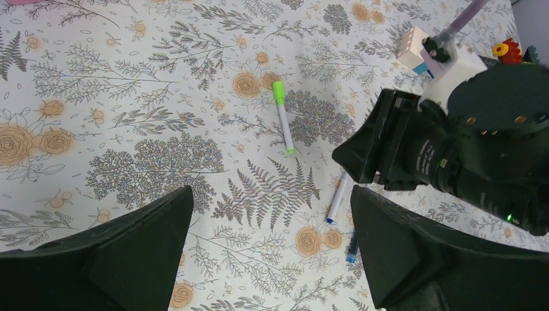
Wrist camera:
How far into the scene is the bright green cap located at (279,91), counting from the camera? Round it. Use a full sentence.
The bright green cap located at (279,91) is at a depth of 41 cm.
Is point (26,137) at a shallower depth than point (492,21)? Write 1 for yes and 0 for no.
1
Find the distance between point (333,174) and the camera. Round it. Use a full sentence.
The distance between the camera and point (333,174) comes out to 42 cm.
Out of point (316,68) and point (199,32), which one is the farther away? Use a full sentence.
Of point (316,68) and point (199,32), the more distant from the viewpoint is point (316,68).
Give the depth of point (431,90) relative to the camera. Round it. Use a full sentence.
From where the picture was taken, point (431,90) is about 25 cm away.
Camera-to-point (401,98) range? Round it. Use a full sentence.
The picture puts point (401,98) at a depth of 26 cm.
